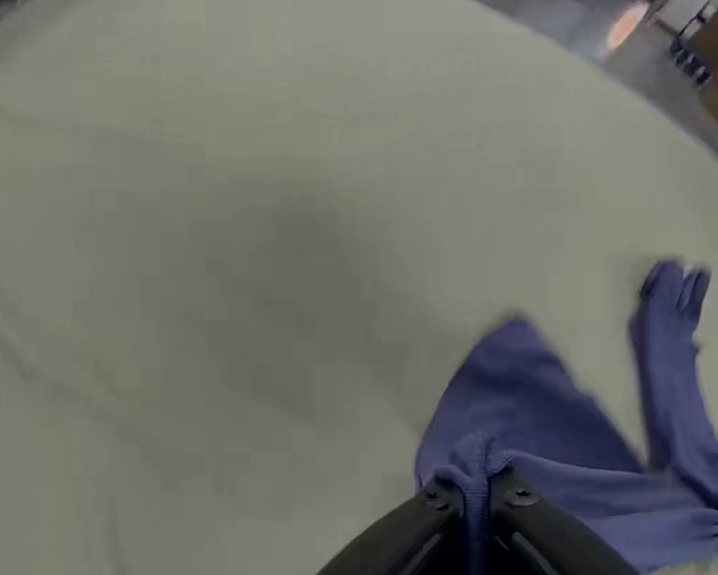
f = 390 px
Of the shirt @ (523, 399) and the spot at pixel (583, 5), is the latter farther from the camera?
yes
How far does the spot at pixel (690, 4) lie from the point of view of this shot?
The spot at pixel (690, 4) is at a depth of 359.7 centimeters.
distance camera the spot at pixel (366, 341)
From the viewpoint of this photo, the spot at pixel (366, 341) is 31.0 centimeters away.
